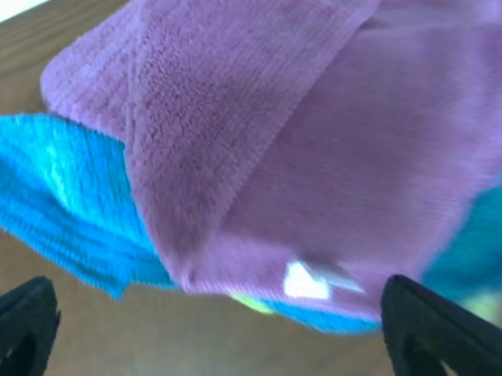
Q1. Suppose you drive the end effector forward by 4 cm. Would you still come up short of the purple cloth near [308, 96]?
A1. Yes

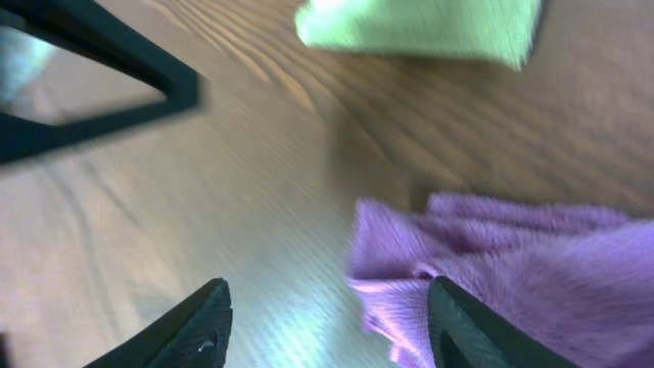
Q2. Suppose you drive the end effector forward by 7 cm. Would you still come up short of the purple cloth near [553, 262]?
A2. No

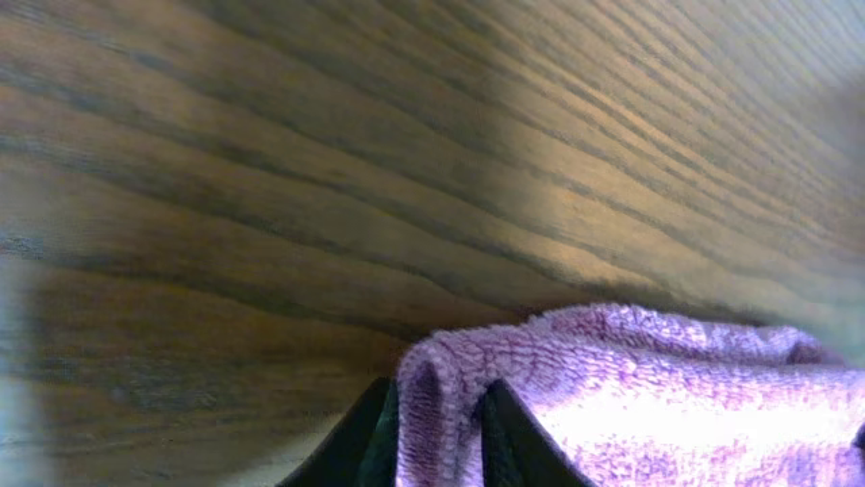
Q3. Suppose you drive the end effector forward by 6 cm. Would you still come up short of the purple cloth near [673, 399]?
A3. No

